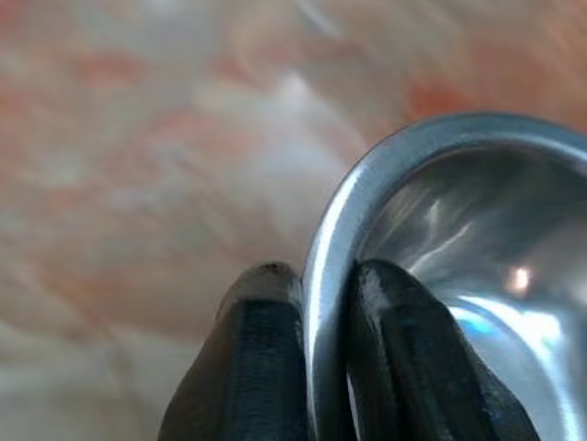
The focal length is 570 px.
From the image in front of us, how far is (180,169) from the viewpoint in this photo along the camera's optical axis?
0.18 metres

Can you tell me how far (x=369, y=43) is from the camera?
0.23 m

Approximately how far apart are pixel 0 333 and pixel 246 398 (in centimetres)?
11.1

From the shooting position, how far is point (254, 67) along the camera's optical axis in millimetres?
215

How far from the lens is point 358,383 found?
7.5 centimetres

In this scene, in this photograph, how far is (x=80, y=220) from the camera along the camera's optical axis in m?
0.17

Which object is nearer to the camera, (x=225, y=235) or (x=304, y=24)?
(x=225, y=235)

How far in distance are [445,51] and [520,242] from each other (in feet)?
0.39

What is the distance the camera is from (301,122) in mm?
201

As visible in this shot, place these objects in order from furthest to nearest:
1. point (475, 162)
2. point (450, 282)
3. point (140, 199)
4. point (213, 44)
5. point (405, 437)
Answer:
1. point (213, 44)
2. point (140, 199)
3. point (450, 282)
4. point (475, 162)
5. point (405, 437)

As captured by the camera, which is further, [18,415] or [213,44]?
[213,44]

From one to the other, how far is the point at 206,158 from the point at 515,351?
0.11m

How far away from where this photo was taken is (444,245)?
0.14 meters

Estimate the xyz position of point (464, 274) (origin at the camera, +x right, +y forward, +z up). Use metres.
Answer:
(0.044, 0.146, -0.014)

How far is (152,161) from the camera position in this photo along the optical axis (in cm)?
18.4

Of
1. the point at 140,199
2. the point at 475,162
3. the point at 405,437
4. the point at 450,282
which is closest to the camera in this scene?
the point at 405,437

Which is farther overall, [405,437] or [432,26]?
[432,26]

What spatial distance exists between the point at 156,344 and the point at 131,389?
0.01 metres

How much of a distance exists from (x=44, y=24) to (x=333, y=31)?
11.4 centimetres

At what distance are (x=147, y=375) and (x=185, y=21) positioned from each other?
14.7 centimetres

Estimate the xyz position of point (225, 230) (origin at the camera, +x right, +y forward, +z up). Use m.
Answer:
(-0.021, 0.170, -0.003)

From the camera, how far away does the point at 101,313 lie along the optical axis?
150mm

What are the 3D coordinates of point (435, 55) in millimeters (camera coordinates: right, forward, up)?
(57, 229, 66)
